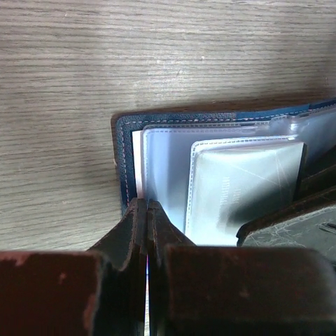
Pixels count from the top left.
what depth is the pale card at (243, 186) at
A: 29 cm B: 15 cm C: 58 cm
B
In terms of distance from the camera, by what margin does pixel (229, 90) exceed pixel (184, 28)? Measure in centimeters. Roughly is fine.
2 cm
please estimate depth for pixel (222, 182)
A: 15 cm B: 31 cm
A
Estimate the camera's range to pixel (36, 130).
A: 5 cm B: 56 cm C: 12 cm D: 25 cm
C
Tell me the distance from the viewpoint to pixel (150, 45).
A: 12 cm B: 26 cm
A
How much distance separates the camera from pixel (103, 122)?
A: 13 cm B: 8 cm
A
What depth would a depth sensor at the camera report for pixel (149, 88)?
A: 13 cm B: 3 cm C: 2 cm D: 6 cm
A
